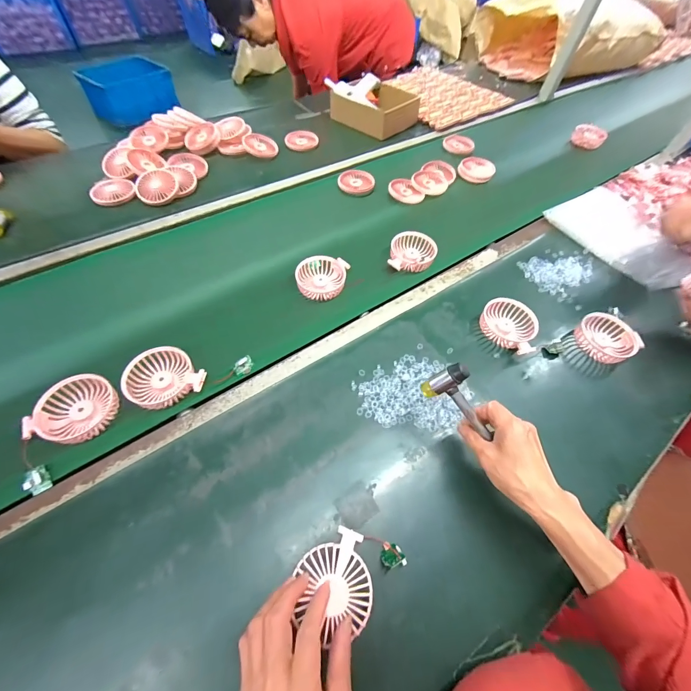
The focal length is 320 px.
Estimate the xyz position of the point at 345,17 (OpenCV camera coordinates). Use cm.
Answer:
(0.0, -106.9, 104.3)

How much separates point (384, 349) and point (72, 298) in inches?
20.36

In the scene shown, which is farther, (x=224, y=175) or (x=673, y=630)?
(x=224, y=175)

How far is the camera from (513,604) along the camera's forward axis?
360mm

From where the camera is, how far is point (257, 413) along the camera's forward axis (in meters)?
0.446

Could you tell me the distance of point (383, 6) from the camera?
1060mm

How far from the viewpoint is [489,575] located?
375mm

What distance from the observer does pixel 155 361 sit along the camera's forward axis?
1.560 ft

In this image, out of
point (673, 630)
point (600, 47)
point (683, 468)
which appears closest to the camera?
point (673, 630)

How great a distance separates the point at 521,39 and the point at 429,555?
200.7 centimetres

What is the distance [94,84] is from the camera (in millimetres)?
1968

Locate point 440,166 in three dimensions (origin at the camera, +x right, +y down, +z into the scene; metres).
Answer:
(0.242, -0.455, 0.813)

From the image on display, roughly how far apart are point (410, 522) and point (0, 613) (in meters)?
0.430

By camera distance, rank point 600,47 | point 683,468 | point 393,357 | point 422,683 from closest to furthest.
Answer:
1. point 422,683
2. point 393,357
3. point 683,468
4. point 600,47

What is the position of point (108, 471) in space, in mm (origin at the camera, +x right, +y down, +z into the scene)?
(-293, 155, 396)

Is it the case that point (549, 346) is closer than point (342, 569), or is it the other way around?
point (342, 569)

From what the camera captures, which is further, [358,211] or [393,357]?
[358,211]

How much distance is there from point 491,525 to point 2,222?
968 mm

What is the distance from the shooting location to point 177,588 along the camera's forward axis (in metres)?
0.346

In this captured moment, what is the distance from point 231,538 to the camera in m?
0.373

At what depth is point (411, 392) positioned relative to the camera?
1.577 ft

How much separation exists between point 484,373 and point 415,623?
34.0 cm

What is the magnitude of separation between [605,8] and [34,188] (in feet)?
6.359
